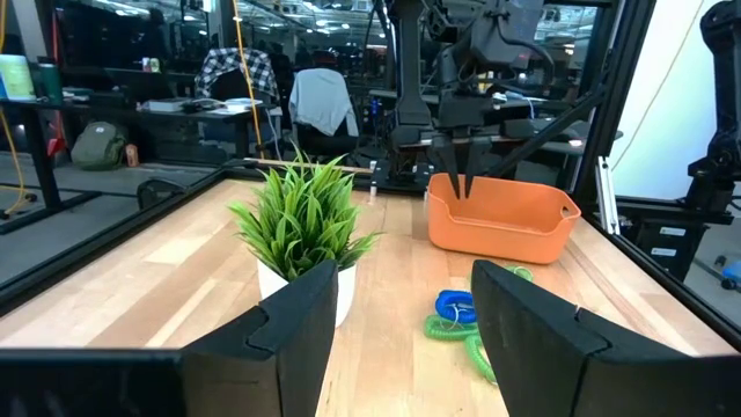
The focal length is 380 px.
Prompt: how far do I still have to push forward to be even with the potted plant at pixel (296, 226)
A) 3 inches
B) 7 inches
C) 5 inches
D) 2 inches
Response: B

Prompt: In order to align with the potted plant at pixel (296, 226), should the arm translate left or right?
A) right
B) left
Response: B

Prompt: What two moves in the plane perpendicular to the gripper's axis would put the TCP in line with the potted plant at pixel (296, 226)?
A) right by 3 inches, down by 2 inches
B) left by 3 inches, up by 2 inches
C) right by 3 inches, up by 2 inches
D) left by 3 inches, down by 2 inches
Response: D

